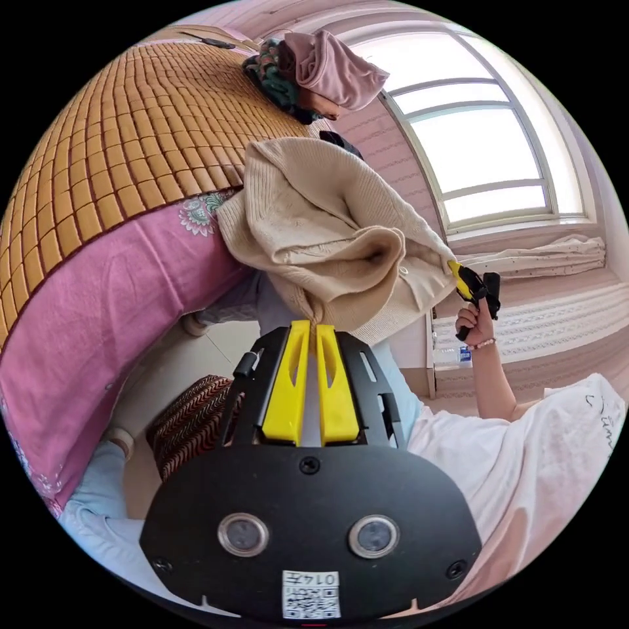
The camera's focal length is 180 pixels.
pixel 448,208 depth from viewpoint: 134 centimetres
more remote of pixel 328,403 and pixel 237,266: pixel 237,266
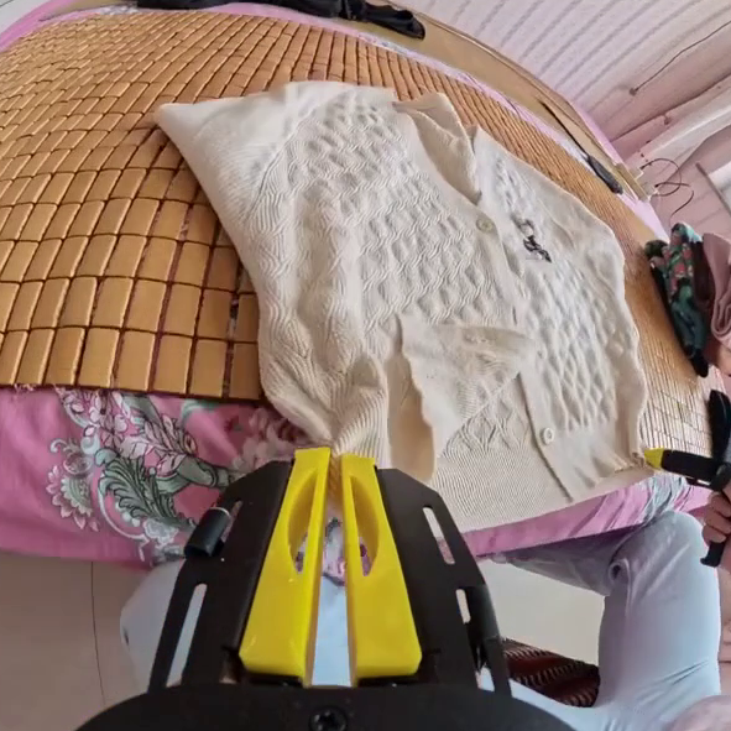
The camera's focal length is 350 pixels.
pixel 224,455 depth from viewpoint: 21 centimetres
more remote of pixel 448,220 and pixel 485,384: pixel 448,220
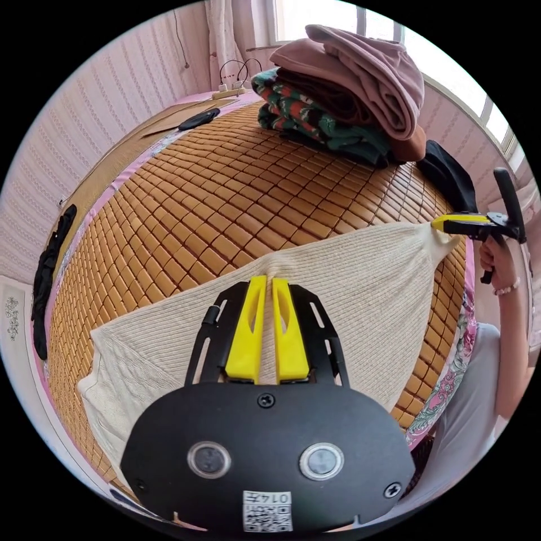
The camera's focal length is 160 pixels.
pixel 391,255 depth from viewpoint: 19 centimetres
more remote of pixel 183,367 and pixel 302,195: pixel 302,195
